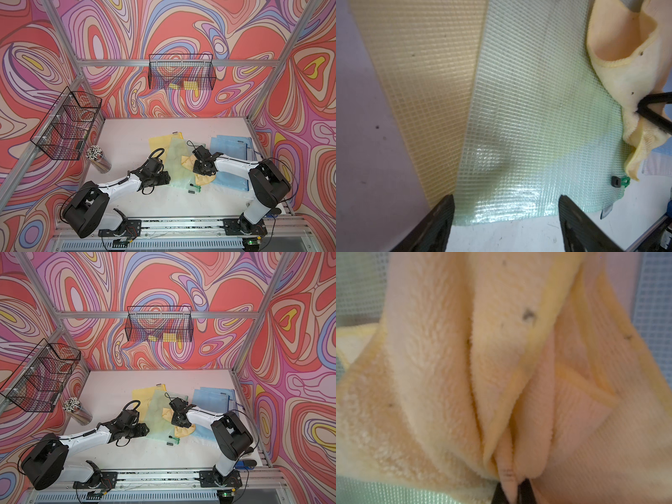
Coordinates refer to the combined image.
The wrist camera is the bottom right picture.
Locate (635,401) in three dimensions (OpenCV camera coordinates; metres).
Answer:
(0.062, 0.010, 0.070)

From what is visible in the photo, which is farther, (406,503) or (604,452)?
(406,503)

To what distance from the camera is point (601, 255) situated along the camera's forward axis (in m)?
0.066

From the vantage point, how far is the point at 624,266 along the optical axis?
0.220 feet

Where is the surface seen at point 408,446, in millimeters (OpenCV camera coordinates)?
(-42, 29, 76)

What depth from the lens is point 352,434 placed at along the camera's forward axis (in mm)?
71

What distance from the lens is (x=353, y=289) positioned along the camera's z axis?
105 millimetres

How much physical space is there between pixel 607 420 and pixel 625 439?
13 mm

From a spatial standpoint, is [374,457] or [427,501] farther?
[427,501]

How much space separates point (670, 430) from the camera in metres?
0.068

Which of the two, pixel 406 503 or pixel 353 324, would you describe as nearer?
pixel 353 324

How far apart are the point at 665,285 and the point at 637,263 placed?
0.015 meters

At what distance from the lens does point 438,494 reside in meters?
0.122

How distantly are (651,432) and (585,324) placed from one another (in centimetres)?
5.8

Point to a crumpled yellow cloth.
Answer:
[444,366]

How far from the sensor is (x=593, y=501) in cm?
8.4

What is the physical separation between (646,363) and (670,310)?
23 millimetres

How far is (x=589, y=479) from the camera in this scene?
81 millimetres
